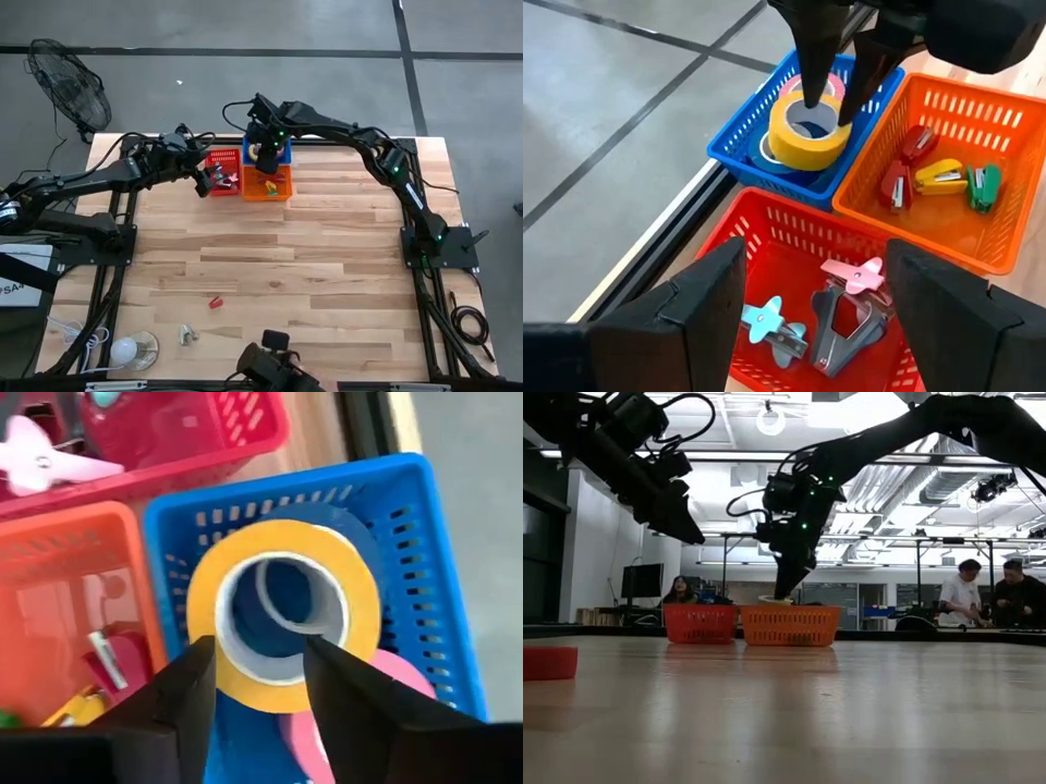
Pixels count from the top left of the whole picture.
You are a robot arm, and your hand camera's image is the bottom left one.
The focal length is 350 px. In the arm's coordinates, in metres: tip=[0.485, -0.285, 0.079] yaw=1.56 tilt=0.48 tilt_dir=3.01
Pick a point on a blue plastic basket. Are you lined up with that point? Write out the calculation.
Blue plastic basket: pixel (399, 534)
Spot straight below the gripper: (257, 645)
Offset right in the picture ~ 0.063 m
Offset up in the picture ~ 0.047 m
Picture right, in the arm's axes = (cos(yaw), sin(yaw)) = (cos(1.56), sin(1.56)) = (0.011, 1.000)
Picture up, in the arm's axes = (-sin(yaw), cos(yaw)) = (-1.000, 0.011)
Move = offset right * picture right + offset up * picture up = 0.063 * (0.011, 1.000) + 0.047 * (-1.000, 0.011) = (-0.046, 0.064) m
New position = tip + move = (0.485, -0.285) + (-0.046, 0.064) = (0.439, -0.221) m
Distance to move = sqrt((-0.046)**2 + 0.064**2) = 0.079 m
Lined up (within 0.02 m)? 0.079 >= 0.02, so no
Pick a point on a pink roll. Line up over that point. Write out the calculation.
Pink roll: pixel (403, 668)
Spot straight below the gripper: (257, 645)
Offset right in the picture ~ 0.058 m
Offset up in the picture ~ -0.009 m
Picture right, in the arm's axes = (cos(yaw), sin(yaw)) = (cos(1.56), sin(1.56)) = (0.011, 1.000)
Picture up, in the arm's axes = (-sin(yaw), cos(yaw)) = (-1.000, 0.011)
Move = offset right * picture right + offset up * picture up = 0.058 * (0.011, 1.000) + (-0.009) * (-1.000, 0.011) = (0.010, 0.058) m
New position = tip + move = (0.485, -0.285) + (0.010, 0.058) = (0.495, -0.227) m
Distance to move = sqrt(0.010**2 + 0.058**2) = 0.059 m
Lined up already (within 0.02 m)? 0.059 >= 0.02, so no
